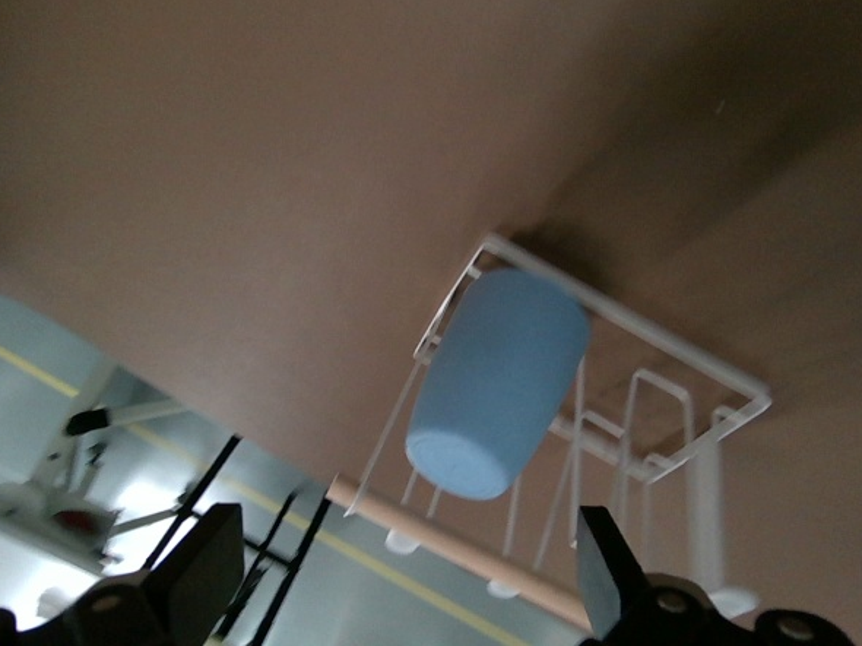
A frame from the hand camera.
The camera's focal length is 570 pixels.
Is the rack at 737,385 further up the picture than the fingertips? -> Yes.
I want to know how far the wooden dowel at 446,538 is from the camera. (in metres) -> It's 0.286 m away.
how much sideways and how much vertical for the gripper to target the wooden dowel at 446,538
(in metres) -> About 0.009 m to the right and 0.068 m down.
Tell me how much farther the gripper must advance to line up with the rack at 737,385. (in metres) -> Something like 0.215 m.
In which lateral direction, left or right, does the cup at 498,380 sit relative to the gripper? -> Right for the cup at 498,380.
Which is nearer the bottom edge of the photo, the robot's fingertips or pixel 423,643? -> Pixel 423,643 is nearer the bottom of the photo than the robot's fingertips.
